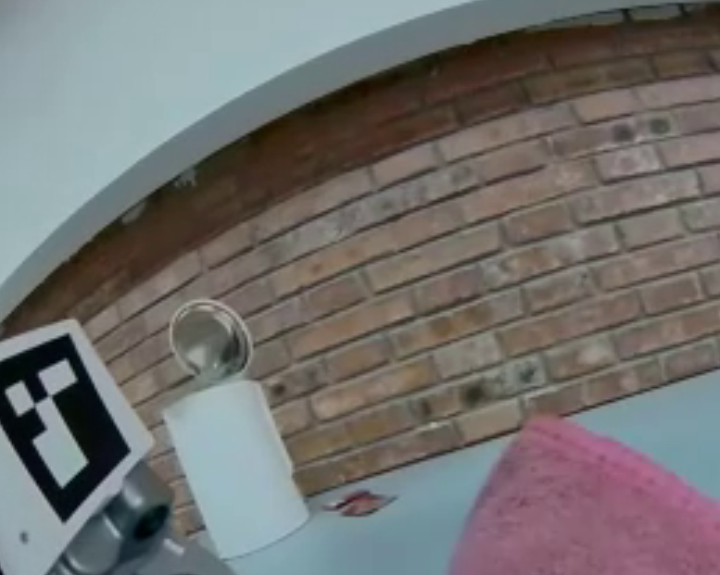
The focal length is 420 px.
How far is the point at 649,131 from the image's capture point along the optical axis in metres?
0.636

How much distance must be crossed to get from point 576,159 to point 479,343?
350mm

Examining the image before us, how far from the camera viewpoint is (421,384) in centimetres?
68.4

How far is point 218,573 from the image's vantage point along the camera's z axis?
0.175 metres

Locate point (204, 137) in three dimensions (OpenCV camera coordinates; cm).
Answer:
(-27.6, -27.1, 79.4)

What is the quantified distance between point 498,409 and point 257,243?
0.527 meters

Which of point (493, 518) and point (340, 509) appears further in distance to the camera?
point (340, 509)

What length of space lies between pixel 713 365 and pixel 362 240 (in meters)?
0.629

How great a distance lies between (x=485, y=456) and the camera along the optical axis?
0.534 meters

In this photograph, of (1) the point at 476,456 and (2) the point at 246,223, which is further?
(2) the point at 246,223

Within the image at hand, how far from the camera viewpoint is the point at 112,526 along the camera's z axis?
0.452ft

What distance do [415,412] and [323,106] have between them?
1.903 feet

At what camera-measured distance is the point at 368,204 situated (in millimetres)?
767

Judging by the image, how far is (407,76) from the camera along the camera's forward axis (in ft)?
2.581

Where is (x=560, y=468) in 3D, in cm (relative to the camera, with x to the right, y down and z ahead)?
(4.7, 4.2, 8.6)

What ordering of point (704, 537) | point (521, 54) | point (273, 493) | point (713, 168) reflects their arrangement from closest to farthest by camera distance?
point (704, 537) → point (273, 493) → point (713, 168) → point (521, 54)

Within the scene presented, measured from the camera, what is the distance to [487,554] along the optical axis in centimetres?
7.7

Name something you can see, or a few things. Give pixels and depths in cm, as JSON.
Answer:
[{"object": "pink cloth", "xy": [587, 573], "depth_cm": 6.2}]
